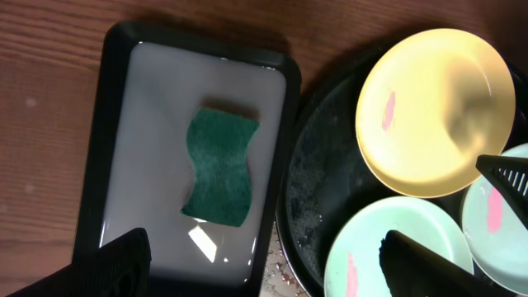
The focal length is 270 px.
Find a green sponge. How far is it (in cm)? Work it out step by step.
Pixel: (220, 131)
Endpoints: (213, 222), (224, 112)
Apparent span = √((224 − 213)² + (222 − 112)²) = 111 px
Physical span ≈ 11.2 cm
Depth = focal length × physical span / apparent span = 270 × 11.2 / 111 = 27.2 cm
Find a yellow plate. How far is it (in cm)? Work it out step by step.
Pixel: (435, 114)
Endpoints: (376, 175), (493, 49)
Apparent span = √((493 − 376)² + (175 − 49)²) = 172 px
Physical span ≈ 18.7 cm
Depth = focal length × physical span / apparent span = 270 × 18.7 / 172 = 29.4 cm
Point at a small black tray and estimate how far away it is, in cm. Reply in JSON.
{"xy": [331, 185], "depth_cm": 31.5}
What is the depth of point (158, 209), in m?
0.295
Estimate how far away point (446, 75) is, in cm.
30.8
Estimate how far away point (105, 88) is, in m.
0.251
